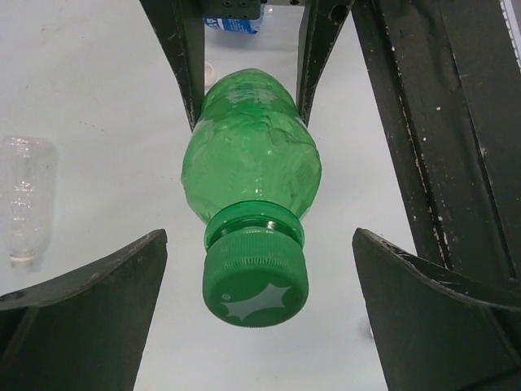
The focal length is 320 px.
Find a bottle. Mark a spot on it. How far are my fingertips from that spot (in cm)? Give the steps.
Where the fingertips would meet: at (259, 235), depth ≈ 14.9 cm
Bottle: at (29, 159), depth ≈ 48.7 cm
Forward = object depth - fingertip depth = 48.7 - 14.9 = 33.8 cm
Right of the fingertips ≈ -36.0 cm
Down from the fingertips ≈ -7.7 cm
Straight-line distance = √(forward² + right² + down²) = √(33.8² + (-36.0)² + (-7.7)²) = 50.0 cm
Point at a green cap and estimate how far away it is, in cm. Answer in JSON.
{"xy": [256, 287], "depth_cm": 9.2}
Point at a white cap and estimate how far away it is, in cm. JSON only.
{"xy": [210, 75], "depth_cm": 44.2}
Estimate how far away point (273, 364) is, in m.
0.435
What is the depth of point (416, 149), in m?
0.385
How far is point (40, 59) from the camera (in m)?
0.525
